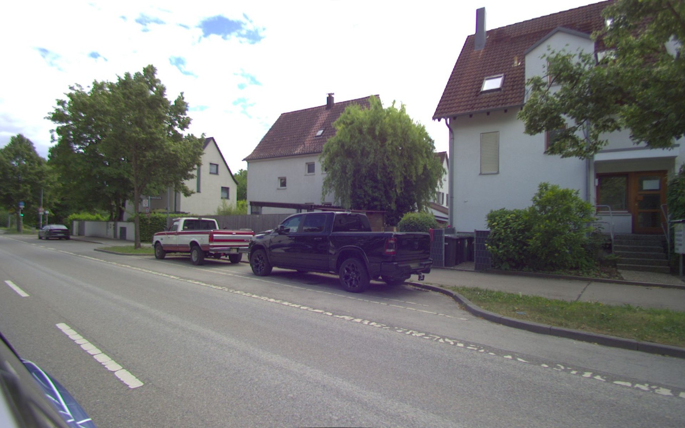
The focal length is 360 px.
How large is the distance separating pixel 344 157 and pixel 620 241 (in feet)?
37.1

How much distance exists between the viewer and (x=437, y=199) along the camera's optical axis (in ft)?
66.3

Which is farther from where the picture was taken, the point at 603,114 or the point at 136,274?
the point at 136,274

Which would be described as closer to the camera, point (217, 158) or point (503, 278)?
point (503, 278)

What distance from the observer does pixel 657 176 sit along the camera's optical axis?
42.2 ft

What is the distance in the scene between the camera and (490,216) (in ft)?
37.7

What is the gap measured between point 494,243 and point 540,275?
4.80 feet

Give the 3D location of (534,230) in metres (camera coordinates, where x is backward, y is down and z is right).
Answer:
(-10.46, 0.51, 5.79)

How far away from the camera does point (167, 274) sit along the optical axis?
11006 millimetres

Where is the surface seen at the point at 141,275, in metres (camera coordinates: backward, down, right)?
(-10.45, 1.79, -5.76)

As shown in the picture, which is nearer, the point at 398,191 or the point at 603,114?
the point at 603,114

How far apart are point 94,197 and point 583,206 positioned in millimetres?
37470

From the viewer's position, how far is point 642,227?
476 inches

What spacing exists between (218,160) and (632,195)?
38.2 metres

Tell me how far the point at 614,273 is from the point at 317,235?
8166 mm

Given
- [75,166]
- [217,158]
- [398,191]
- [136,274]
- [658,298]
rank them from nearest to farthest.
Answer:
[658,298]
[136,274]
[398,191]
[75,166]
[217,158]

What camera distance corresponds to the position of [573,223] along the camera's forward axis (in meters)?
10.3

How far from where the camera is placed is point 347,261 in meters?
8.45

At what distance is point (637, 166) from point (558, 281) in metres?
6.39

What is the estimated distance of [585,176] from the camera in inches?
492

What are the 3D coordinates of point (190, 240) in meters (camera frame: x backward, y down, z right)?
(-13.70, 1.06, -5.65)

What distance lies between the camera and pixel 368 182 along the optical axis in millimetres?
17843

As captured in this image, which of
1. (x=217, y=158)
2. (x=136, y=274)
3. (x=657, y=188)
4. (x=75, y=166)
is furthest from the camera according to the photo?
(x=217, y=158)
